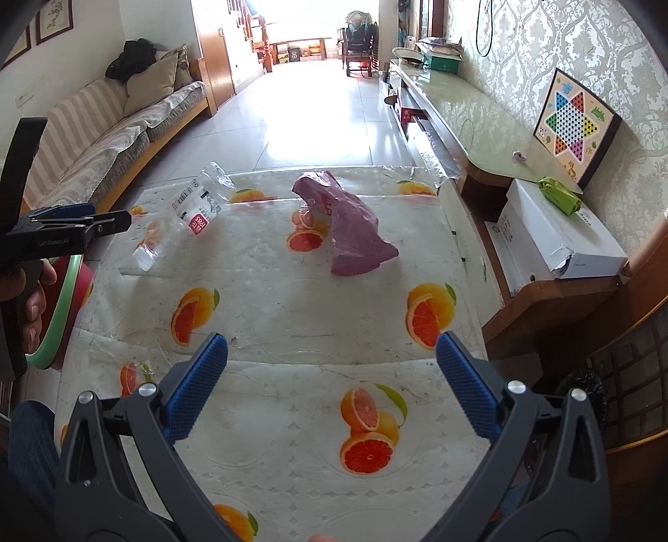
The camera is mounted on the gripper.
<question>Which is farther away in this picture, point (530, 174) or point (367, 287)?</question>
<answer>The farther one is point (530, 174).</answer>
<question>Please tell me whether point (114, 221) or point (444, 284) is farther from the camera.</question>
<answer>point (444, 284)</answer>
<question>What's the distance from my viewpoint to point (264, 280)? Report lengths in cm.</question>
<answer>Its depth is about 26.5 cm.</answer>
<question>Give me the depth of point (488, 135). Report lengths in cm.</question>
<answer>57.5 cm, roughly.</answer>
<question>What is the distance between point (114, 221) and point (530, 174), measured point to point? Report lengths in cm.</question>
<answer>Around 74.2 cm.</answer>
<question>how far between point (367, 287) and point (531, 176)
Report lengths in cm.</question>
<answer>53.2 cm</answer>
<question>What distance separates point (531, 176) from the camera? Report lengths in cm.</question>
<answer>Maybe 44.9 cm.</answer>
